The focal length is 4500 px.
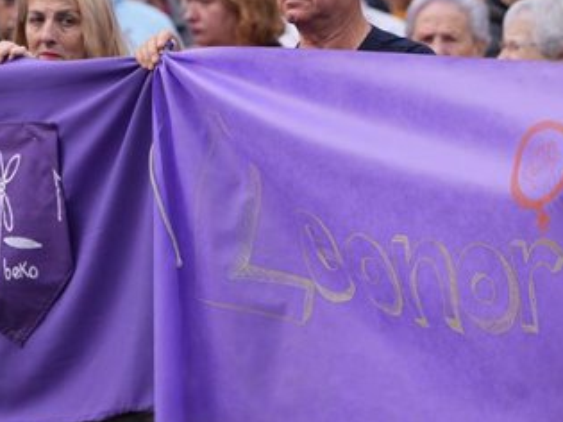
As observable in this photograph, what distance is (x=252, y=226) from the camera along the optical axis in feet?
37.4

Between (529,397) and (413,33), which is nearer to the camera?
(529,397)

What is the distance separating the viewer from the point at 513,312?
1040 cm

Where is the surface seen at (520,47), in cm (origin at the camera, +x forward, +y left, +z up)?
(1430, -76, 52)

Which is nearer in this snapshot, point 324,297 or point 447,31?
point 324,297

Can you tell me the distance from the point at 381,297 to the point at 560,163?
83 centimetres

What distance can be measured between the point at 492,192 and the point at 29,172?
194 centimetres

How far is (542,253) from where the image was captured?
406 inches

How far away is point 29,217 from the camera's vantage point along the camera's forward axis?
11993mm

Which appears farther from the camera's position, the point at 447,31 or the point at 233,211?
the point at 447,31

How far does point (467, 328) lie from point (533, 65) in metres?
0.64

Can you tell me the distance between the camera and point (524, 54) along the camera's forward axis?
561 inches

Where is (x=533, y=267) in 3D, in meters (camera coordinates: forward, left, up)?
(10.34, -0.58, -0.13)

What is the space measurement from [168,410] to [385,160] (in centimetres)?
101

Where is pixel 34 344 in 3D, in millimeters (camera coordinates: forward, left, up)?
(12122, 664, -359)

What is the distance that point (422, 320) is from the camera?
35.3ft

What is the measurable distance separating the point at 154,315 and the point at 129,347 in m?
0.25

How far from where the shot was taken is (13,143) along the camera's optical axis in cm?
1217

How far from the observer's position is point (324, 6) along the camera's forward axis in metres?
11.6

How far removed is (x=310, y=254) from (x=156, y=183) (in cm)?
65

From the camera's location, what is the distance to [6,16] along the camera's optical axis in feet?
53.4
